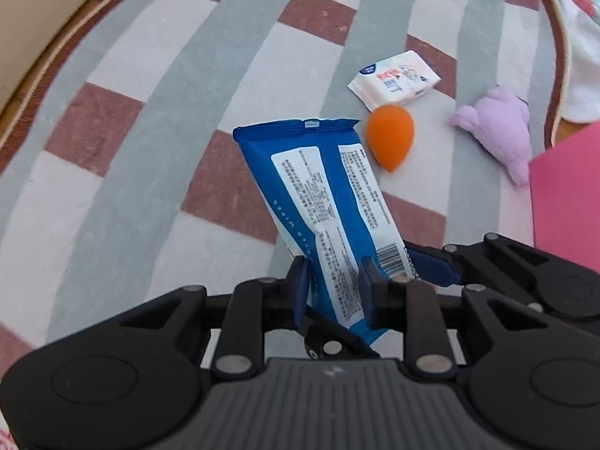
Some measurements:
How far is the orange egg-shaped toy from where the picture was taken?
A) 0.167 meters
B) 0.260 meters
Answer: B
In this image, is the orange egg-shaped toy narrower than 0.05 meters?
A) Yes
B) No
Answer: A
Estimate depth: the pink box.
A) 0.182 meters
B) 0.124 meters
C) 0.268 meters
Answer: C
